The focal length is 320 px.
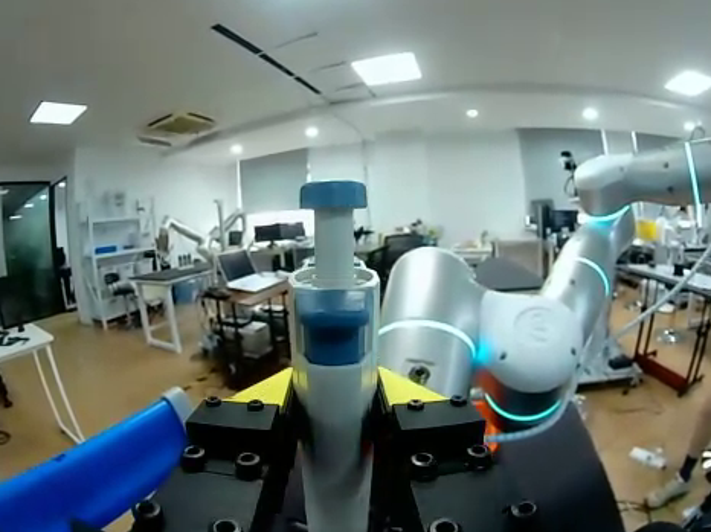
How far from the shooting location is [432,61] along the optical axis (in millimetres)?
2601

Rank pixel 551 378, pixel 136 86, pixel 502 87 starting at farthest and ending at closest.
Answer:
pixel 502 87, pixel 136 86, pixel 551 378

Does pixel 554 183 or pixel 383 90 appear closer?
pixel 383 90

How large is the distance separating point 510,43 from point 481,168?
2821 mm

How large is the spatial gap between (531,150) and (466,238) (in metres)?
1.888

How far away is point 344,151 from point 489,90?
2.872 meters

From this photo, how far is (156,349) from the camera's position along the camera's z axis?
2780mm

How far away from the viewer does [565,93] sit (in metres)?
2.813

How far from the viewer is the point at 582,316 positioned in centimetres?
33.9

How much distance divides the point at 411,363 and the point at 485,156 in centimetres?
528.4

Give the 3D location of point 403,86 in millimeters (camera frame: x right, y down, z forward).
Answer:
(580, -2037, 3262)

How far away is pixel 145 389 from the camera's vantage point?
2.006 meters

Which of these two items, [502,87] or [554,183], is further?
[554,183]

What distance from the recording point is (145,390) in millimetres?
1979

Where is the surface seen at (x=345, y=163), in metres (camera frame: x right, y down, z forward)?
(-0.157, -1.760, 5.402)

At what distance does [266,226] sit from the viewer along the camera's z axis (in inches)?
230.53

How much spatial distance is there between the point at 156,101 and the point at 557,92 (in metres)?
4.526

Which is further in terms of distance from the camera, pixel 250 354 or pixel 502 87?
pixel 502 87

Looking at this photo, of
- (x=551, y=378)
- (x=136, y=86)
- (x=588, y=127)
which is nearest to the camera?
(x=551, y=378)

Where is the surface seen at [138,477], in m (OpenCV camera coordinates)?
(-0.177, 0.184, 0.183)

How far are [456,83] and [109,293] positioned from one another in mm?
5126

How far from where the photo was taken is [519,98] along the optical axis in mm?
3176

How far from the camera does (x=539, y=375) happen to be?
0.231 meters
